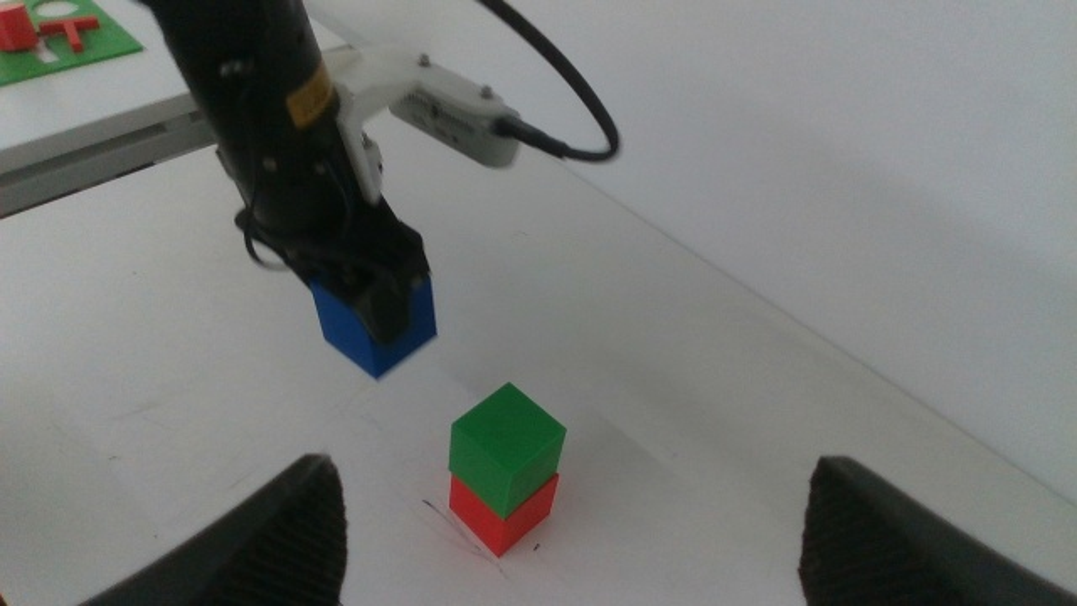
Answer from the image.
Input: Please tell me the depth of the green cube @ (507, 443) as seen from the camera. I need it in meters.
Output: 0.440
Input: Hey, how wide's the green cube @ (507, 443) (meters)?
Output: 0.064
